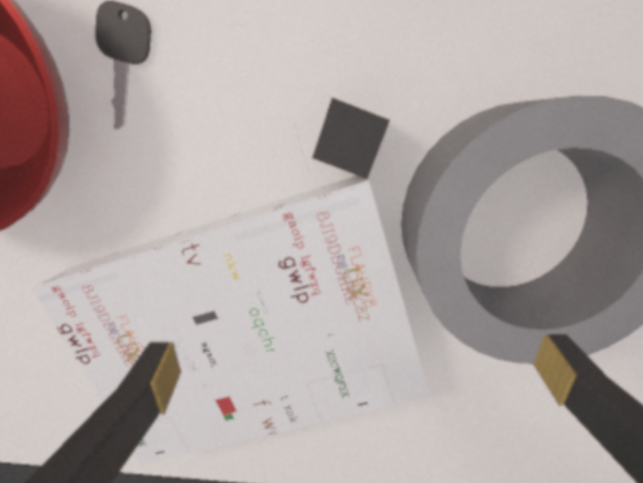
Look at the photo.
Estimate how far the key @ (122, 47) lies from the block @ (350, 138) in the physical scene. Give it in cm.
11.3
How distant is the spot at pixel (266, 242) from the spot at pixel (289, 269)? Give it in cm.
1.7
depth of the spot at pixel (76, 380)
Give it in cm.
24.7
As seen in the photo, which lies farther from the camera: the spot at pixel (638, 122) or the spot at pixel (514, 72)?
spot at pixel (514, 72)
